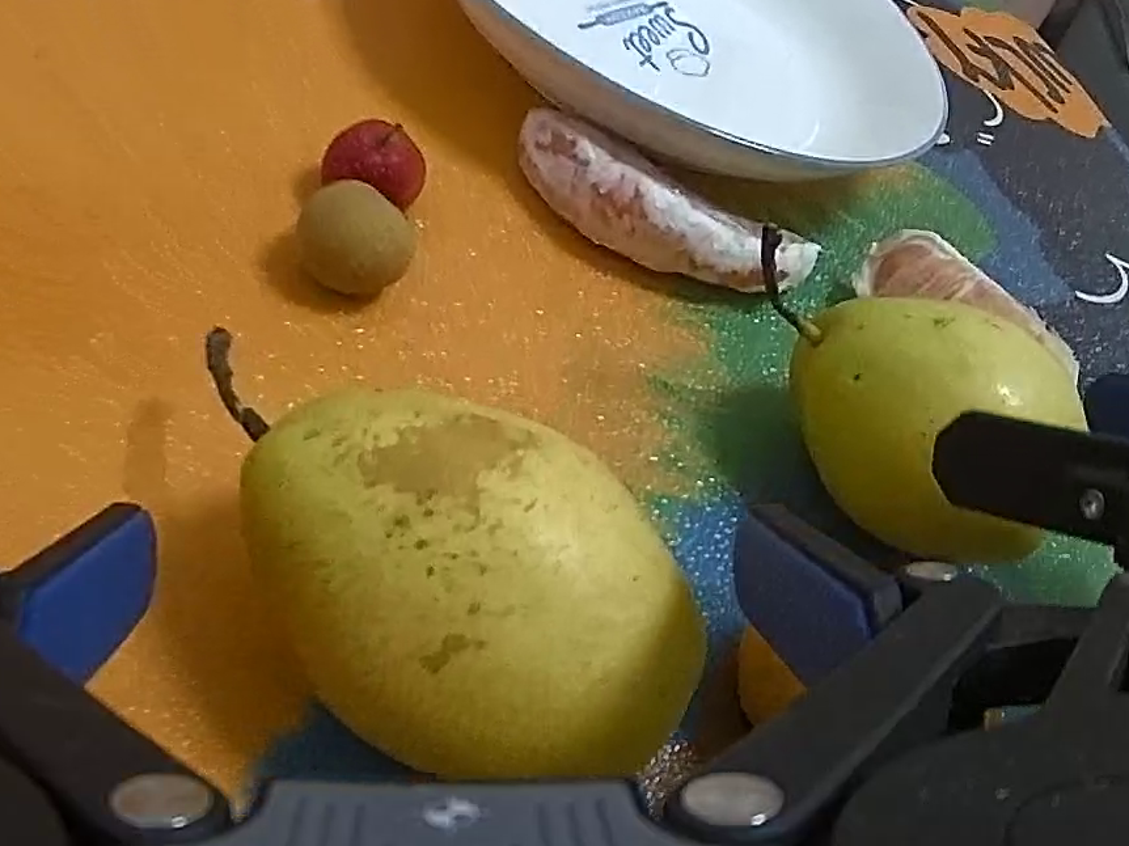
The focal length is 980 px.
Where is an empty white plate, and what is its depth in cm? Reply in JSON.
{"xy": [681, 28], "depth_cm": 36.0}
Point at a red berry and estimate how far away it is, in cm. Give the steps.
Position in the image: (371, 159)
Edge pixels: (327, 144), (424, 175)
Apparent size = sqrt((424 - 327)^2 + (175 - 144)^2) = 102 px
Actual size ≈ 2.6 cm
Depth = focal length * actual size / apparent size = 980 * 2.6 / 102 = 25.0 cm
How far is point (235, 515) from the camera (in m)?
0.189
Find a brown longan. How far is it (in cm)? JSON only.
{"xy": [355, 237], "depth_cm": 22.3}
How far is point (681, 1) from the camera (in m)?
0.375
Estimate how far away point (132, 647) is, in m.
0.165
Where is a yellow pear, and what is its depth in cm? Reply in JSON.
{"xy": [470, 575], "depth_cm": 13.3}
